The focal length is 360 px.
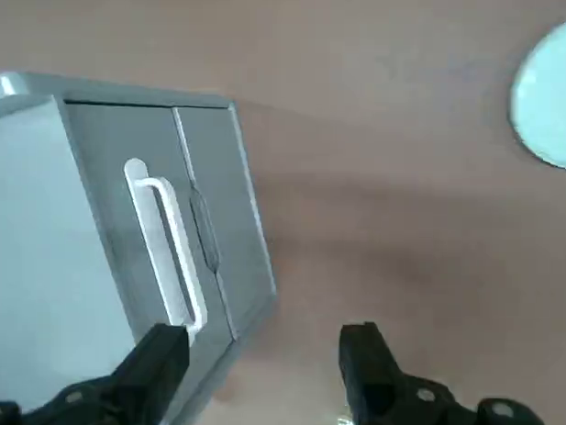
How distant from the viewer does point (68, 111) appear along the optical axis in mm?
292

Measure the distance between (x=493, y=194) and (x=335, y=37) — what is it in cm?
31.3

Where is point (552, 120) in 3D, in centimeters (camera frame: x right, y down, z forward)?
(34.6, -11.8, 44.8)

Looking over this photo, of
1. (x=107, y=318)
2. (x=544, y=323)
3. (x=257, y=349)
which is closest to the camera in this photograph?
(x=107, y=318)

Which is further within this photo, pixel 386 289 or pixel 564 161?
pixel 386 289

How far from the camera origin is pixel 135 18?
0.588 m

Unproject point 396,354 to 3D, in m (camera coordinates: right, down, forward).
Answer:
(0.193, 0.241, 0.592)

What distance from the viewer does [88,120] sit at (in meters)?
0.309

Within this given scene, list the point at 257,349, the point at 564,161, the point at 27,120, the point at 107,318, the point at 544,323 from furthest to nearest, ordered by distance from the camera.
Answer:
the point at 257,349, the point at 544,323, the point at 564,161, the point at 107,318, the point at 27,120

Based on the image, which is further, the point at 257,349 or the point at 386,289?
the point at 257,349

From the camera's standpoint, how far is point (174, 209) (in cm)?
35.4

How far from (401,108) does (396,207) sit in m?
0.144

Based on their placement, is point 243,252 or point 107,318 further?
point 243,252

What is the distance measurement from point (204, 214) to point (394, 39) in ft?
1.145

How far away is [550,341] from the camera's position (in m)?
0.512

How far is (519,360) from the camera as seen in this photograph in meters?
0.532

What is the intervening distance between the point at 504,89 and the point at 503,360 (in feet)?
1.326

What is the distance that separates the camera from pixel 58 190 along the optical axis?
0.303 meters

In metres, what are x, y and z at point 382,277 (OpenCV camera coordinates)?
(0.161, 0.105, 0.567)

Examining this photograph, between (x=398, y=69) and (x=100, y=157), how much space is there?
1.294 feet

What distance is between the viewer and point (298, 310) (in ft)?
2.068

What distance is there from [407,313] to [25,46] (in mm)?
834

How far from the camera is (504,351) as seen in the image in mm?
535
